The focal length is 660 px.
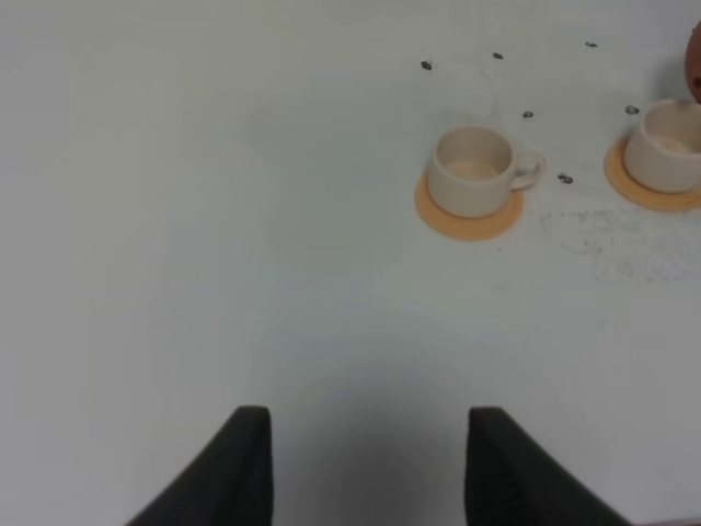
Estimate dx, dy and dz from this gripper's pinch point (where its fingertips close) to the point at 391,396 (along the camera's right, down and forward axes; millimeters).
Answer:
(18, 50, 290)

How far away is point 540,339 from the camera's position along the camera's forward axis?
1.428ft

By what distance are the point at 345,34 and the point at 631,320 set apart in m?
0.361

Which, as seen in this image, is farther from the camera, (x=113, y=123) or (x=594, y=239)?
(x=113, y=123)

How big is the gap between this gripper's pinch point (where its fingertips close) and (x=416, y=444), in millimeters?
286

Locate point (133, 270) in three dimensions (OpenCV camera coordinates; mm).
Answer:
(-158, 2, 471)

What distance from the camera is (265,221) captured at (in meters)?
0.496

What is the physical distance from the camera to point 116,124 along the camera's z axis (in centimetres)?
55.5

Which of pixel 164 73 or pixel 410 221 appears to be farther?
pixel 164 73

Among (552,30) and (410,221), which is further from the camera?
(552,30)

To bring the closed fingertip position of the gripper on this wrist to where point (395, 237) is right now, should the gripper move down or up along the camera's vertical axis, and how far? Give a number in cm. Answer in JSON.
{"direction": "up", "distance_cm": 5.2}

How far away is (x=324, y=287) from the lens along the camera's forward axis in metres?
0.462

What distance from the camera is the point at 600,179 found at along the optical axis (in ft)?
1.675

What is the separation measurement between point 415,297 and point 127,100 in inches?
12.18

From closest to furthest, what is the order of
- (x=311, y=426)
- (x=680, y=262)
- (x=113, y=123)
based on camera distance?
1. (x=311, y=426)
2. (x=680, y=262)
3. (x=113, y=123)

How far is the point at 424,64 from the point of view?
0.593 m

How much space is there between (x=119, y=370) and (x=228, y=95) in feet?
0.859

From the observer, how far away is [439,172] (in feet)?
1.533

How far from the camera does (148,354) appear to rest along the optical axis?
433 millimetres

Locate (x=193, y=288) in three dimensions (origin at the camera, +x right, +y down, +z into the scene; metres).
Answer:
(-0.113, 0.015, 0.461)

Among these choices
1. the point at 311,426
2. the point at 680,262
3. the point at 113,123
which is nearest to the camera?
the point at 311,426

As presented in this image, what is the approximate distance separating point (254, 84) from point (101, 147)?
0.139 meters

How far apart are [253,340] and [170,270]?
8.5 cm

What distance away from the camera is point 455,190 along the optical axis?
466 millimetres

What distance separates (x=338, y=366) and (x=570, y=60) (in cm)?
35.6

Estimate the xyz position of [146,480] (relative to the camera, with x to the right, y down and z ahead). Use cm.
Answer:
(-12.1, 12.3, 38.6)

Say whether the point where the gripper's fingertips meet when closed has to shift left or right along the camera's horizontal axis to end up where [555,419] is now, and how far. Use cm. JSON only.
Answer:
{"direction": "right", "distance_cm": 11.6}
